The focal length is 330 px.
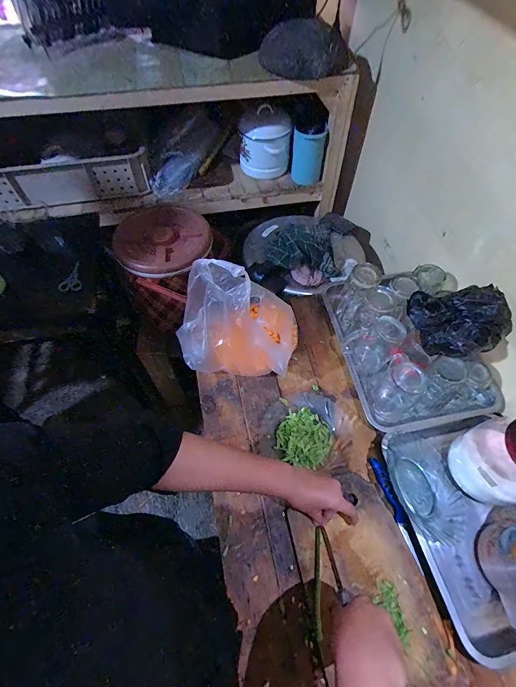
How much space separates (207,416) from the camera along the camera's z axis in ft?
2.250

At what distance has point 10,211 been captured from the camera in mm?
1189

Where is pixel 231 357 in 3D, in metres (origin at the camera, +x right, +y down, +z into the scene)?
(-0.055, 0.028, 0.673)

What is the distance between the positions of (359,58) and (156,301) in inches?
38.13

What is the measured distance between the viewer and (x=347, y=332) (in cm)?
77.7

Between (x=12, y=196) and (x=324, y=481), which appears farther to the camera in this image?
(x=12, y=196)

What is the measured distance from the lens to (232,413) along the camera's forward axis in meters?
0.690

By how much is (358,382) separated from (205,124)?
0.972 m

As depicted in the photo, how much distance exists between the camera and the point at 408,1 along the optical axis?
79.1cm

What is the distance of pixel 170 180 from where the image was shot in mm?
1128

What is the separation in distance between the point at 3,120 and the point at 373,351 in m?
1.340

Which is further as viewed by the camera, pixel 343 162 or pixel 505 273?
pixel 343 162

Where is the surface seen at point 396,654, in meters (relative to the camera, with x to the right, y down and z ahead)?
(0.136, 0.305, 0.322)

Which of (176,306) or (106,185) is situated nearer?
(176,306)

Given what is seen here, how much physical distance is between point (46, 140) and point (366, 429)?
1.367 metres

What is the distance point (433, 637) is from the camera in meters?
0.496

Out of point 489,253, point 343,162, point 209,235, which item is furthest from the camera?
point 343,162

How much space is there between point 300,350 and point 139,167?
85.3cm

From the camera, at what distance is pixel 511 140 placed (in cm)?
58.5

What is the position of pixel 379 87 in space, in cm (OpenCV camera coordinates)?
(36.5, -76.5, 98.2)

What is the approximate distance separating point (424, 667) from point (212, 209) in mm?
1254

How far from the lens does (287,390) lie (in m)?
0.713

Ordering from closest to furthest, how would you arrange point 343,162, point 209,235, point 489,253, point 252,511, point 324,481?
point 324,481 → point 252,511 → point 489,253 → point 209,235 → point 343,162
